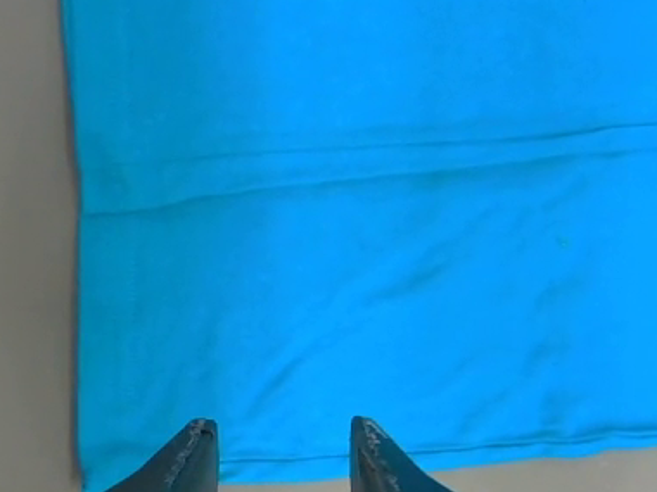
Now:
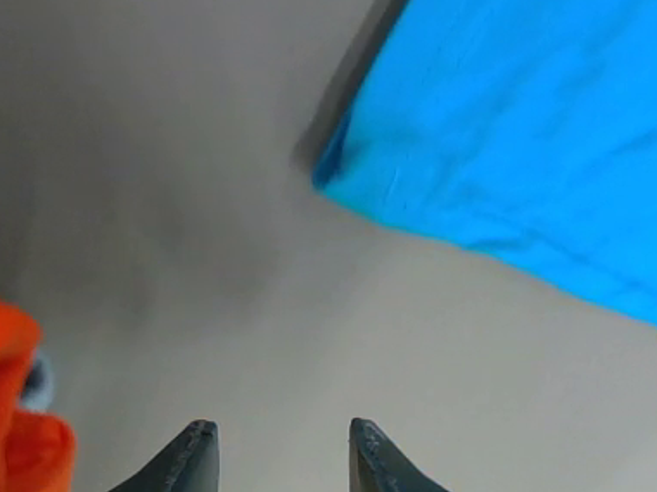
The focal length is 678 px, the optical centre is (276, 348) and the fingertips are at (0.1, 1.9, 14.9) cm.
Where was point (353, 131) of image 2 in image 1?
[84, 437]
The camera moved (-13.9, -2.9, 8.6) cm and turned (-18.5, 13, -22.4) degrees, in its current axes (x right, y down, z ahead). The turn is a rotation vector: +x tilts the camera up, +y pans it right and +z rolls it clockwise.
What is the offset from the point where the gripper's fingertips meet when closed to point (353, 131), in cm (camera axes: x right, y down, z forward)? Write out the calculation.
Same point in image 1: (84, 437)
Lens distortion: small
Without the rotation = (84, 437) rotated by (18.5, -13, 22.4) degrees = (-80, 94)
Shift in x = -80 - 353 = -433 px
Pixels from centre = -80 - 276 = -356 px
Depth = (focal length * move right - pixels from centre * move ahead) / shift = (678 * (-13.9) - (-356) * 8.6) / (-433) = (-9424.2 - (-3061.6)) / (-433) = -6362.6 / (-433) = 14.7 cm
Right of the camera = (x - centre x) * depth / focal length = (353 - 276) * 14.7 / 678 = 1.7 cm
Down from the camera = (y - centre y) * depth / focal length = (131 - 348) * 14.7 / 678 = -4.7 cm
Offset = (right, down, depth) - fingertips = (1.7, -4.7, 14.7) - (0.1, 1.9, 14.9) = (1.6, -6.6, -0.2) cm
If I closed now, would that point be between the fingertips? no
